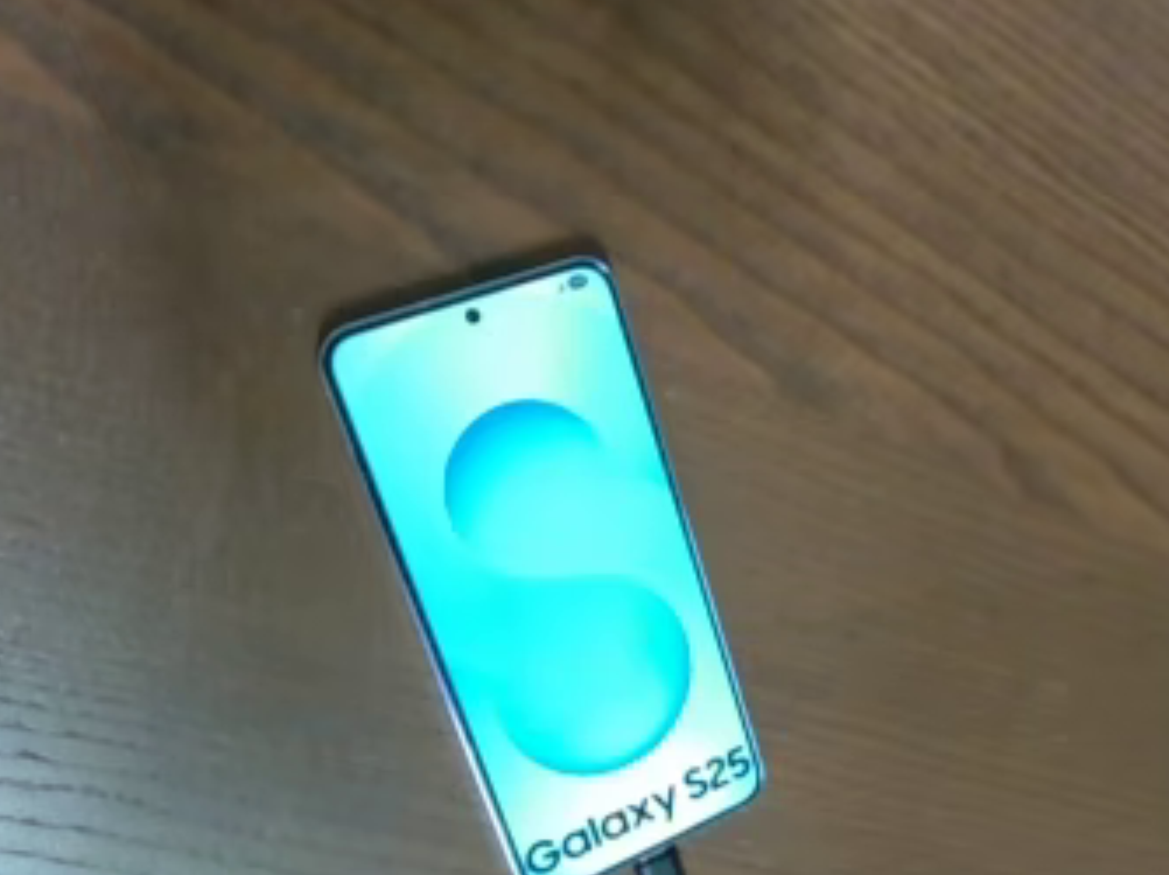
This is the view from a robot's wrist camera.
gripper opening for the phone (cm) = 6.9
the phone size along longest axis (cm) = 14.3
